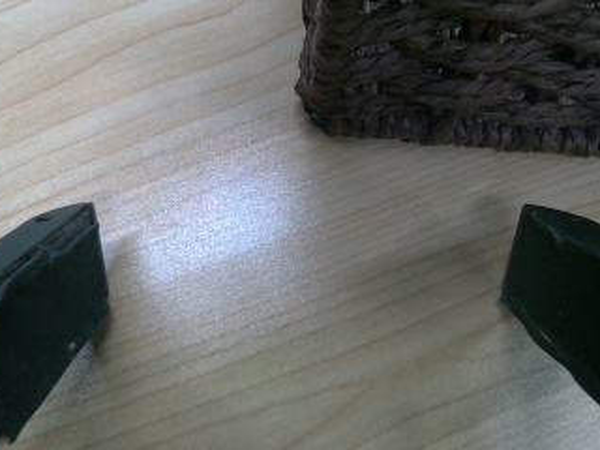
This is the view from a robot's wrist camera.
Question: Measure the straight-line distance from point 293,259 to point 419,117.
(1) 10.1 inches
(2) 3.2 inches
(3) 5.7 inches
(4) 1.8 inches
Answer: 4

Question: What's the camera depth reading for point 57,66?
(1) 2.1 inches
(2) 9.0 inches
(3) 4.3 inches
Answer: 3

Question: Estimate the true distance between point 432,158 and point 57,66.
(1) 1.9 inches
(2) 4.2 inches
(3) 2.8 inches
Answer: 2

